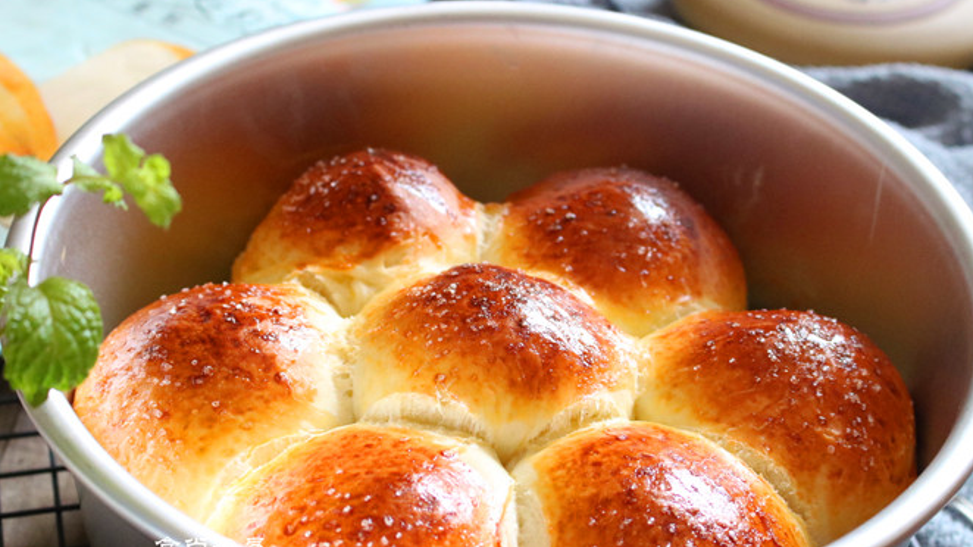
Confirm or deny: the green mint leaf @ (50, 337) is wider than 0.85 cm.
yes

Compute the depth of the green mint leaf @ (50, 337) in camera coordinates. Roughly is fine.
roughly 35 cm

